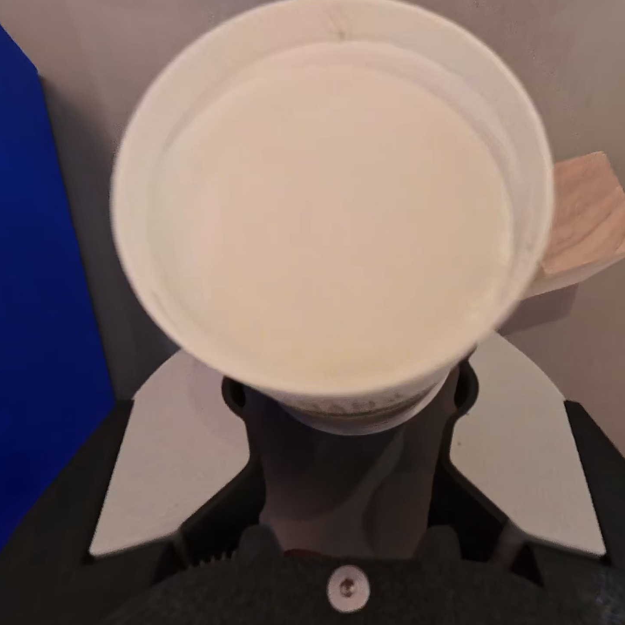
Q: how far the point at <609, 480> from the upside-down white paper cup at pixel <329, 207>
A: 7.3 cm
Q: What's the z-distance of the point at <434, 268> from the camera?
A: 4.9 cm
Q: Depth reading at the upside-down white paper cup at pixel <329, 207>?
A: 5.5 cm
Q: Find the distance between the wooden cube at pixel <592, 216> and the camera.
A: 11.6 cm
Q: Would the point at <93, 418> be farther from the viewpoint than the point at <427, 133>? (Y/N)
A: Y
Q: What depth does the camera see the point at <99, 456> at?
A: 7.6 cm
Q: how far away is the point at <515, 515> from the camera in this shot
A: 5.4 cm
